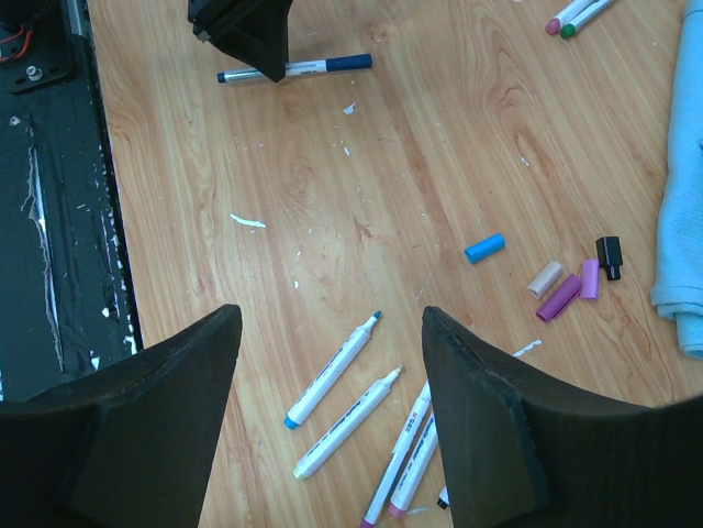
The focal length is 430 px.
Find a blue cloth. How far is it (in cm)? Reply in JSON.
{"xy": [677, 294], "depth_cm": 29.7}
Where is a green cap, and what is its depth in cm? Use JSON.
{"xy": [569, 30], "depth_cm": 37.8}
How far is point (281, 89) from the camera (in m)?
0.400
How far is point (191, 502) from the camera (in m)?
0.105
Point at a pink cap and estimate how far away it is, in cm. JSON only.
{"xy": [589, 268], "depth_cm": 32.6}
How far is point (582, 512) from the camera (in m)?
0.055
